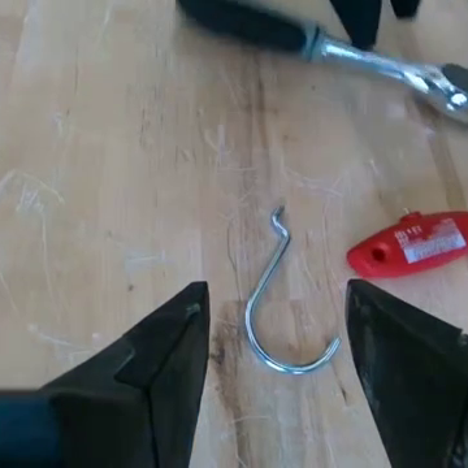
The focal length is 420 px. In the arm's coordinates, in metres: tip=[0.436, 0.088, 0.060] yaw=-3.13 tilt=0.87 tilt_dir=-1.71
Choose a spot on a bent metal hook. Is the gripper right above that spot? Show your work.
Bent metal hook: at (250, 317)
Where the gripper would land: (234, 357)
Error right in the picture ~ 0.006 m
Error up in the picture ~ 0.016 m
Picture right, in the arm's axes = (cos(yaw), sin(yaw)) = (cos(-3.13), sin(-3.13)) = (-1.000, -0.012)
Picture up, in the arm's axes = (-sin(yaw), cos(yaw)) = (0.012, -1.000)
Move = error right * picture right + error up * picture up = 0.006 * (-1.000, -0.012) + 0.016 * (0.012, -1.000) = (-0.006, -0.016) m
Goal = tip + move = (0.436, 0.088) + (-0.006, -0.016) = (0.430, 0.072) m
Distance to move = sqrt((-0.006)**2 + (-0.016)**2) = 0.017 m
Lined up (within 0.02 m)? 0.017 < 0.02, so yes
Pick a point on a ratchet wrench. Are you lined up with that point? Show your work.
Ratchet wrench: at (343, 48)
Where the gripper would land: (234, 357)
Error right in the picture ~ 0.059 m
Error up in the picture ~ 0.169 m
Picture right, in the arm's axes = (cos(yaw), sin(yaw)) = (cos(-3.13), sin(-3.13)) = (-1.000, -0.012)
Picture up, in the arm's axes = (-sin(yaw), cos(yaw)) = (0.012, -1.000)
Move = error right * picture right + error up * picture up = 0.059 * (-1.000, -0.012) + 0.169 * (0.012, -1.000) = (-0.057, -0.170) m
Goal = tip + move = (0.436, 0.088) + (-0.057, -0.170) = (0.379, -0.082) m
Distance to move = sqrt((-0.057)**2 + (-0.170)**2) = 0.179 m
Lined up (within 0.02 m)? 0.179 >= 0.02, so no
